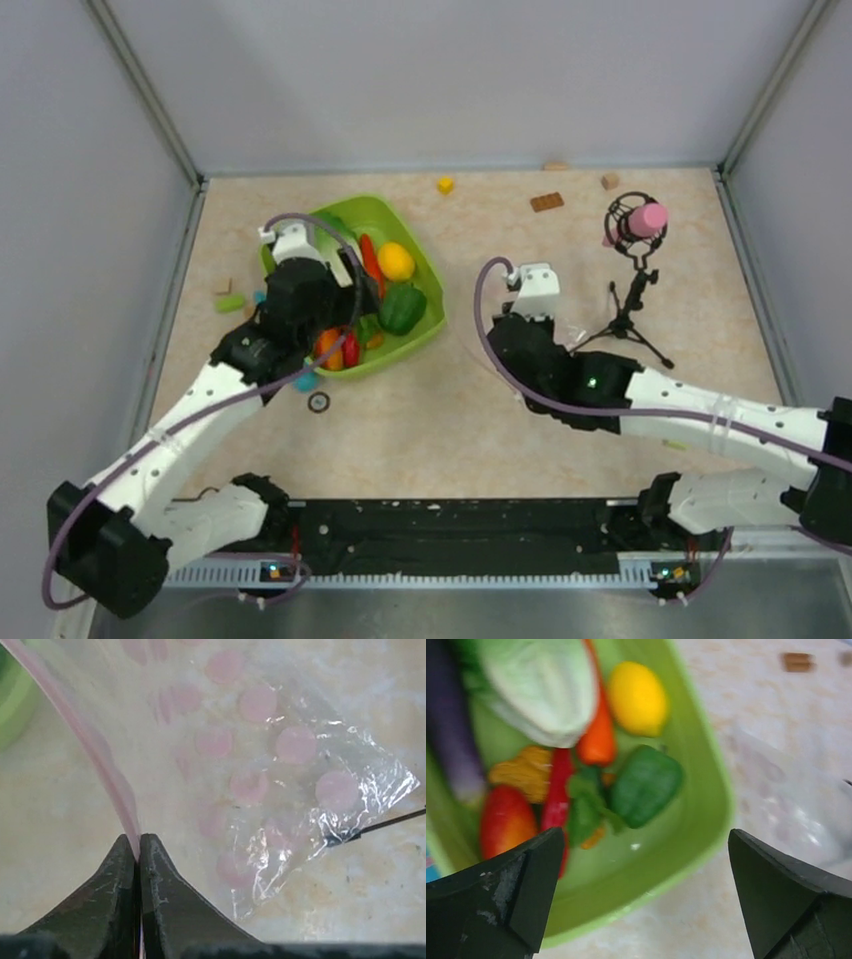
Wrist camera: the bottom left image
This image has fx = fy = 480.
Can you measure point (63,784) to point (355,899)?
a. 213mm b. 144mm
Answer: a
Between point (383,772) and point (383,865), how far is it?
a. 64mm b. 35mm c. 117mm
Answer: a
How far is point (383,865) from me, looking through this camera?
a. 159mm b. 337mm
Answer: b
